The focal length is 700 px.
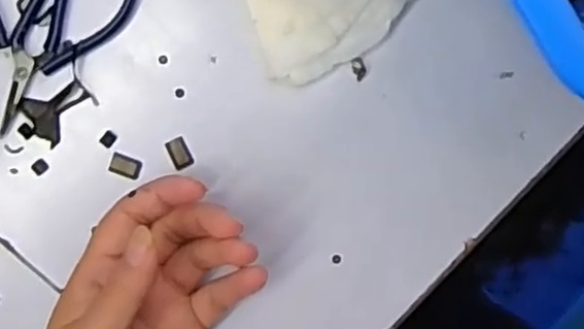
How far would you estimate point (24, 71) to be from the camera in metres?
0.366

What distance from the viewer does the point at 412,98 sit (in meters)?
0.380

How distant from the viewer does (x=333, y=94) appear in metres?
0.376

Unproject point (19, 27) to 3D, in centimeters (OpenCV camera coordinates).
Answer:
(-14.2, -7.1, 36.4)

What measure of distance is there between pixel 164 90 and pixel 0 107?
0.280ft

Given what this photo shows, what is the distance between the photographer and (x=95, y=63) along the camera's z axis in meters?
0.370

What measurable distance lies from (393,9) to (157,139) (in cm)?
14.3

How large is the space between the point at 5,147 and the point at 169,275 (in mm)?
111

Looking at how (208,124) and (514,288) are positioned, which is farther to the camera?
(514,288)

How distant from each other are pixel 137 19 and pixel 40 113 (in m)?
0.072

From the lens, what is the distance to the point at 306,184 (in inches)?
14.96

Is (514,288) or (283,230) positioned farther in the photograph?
(514,288)

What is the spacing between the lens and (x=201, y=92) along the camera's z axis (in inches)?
14.83

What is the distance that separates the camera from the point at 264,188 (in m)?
0.379

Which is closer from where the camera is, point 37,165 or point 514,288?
point 37,165

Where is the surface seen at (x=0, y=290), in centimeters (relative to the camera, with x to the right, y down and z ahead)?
(-16.0, 6.9, 37.9)

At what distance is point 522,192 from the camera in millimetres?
386

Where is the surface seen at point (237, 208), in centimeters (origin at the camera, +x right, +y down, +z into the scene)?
(-3.0, 2.4, 37.8)

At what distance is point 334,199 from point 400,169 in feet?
0.131

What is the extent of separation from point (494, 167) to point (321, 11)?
12.9 centimetres

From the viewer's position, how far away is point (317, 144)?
0.378 m
